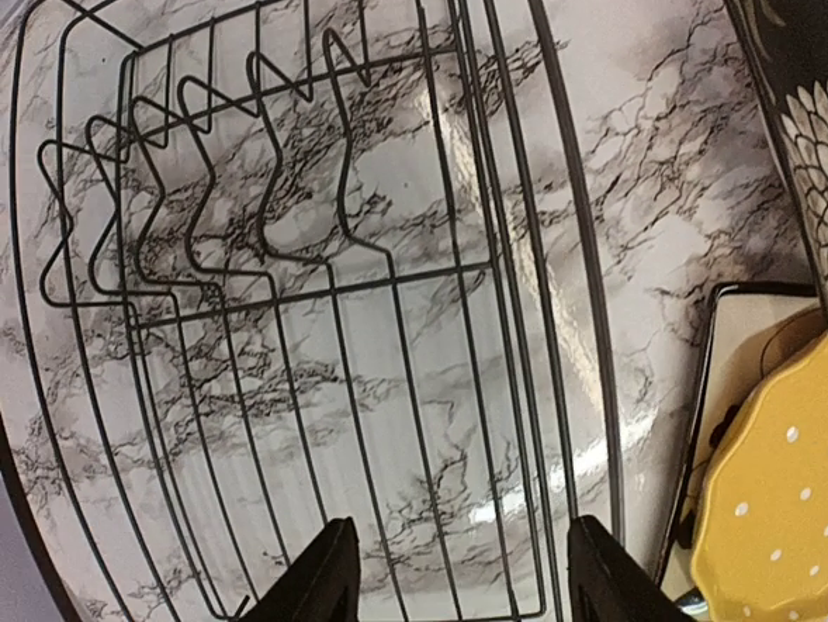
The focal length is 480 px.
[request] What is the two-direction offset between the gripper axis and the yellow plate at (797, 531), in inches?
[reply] Right: 7.7 inches; down: 4.7 inches
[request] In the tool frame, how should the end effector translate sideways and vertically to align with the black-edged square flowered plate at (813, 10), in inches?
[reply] Right: 7.1 inches; up: 6.0 inches
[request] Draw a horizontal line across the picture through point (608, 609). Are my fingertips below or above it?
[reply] Above
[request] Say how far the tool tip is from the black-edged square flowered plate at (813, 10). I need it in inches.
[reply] 10.9 inches
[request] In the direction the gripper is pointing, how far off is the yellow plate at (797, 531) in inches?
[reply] 2.6 inches
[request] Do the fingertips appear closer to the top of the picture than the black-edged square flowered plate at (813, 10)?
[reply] No
